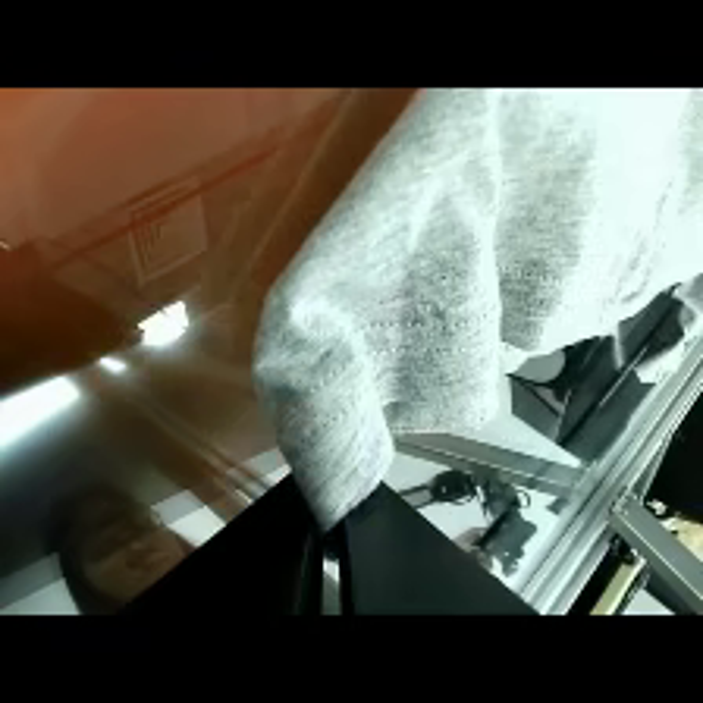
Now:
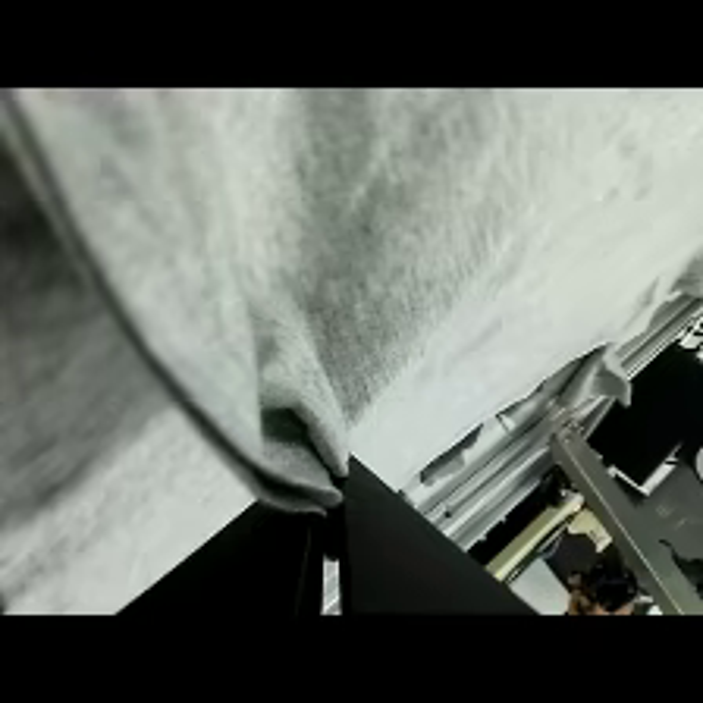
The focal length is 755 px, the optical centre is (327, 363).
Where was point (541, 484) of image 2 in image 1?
[611, 548]
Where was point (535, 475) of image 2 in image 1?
[603, 541]
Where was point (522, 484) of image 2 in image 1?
[591, 553]
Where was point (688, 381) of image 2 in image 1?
out of view
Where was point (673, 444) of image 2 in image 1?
out of view
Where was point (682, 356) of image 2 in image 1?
out of view
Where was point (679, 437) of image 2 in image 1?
out of view
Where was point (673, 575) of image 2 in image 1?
out of view
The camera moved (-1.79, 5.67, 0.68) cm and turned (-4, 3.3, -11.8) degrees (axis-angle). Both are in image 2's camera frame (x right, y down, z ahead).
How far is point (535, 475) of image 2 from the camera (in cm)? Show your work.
Same point in image 1: (603, 541)
Lens distortion: small
Corrected for the turn = (603, 541) rotated by (4, -3.3, 11.8) degrees = (516, 530)
Parallax in y = 530 - 475 = 55 px
Pixels from centre = 530 - 363 = 167 px
Depth = (focal length * move down - pixels from centre * move ahead) / parallax = (755 * 5.67 - 167 * 0.68) / 55 = (4280.85 - 113.56) / 55 = 4167.29 / 55 = 75.8 cm
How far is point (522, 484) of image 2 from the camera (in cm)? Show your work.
Same point in image 1: (591, 553)
Lens distortion: small
Corrected for the turn = (591, 553) rotated by (4, -3.3, 11.8) degrees = (502, 539)
Parallax in y = 539 - 484 = 55 px
Pixels from centre = 539 - 363 = 176 px
Depth = (focal length * move down - pixels from centre * move ahead) / parallax = (755 * 5.67 - 176 * 0.68) / 55 = (4280.85 - 119.68) / 55 = 4161.17 / 55 = 75.7 cm
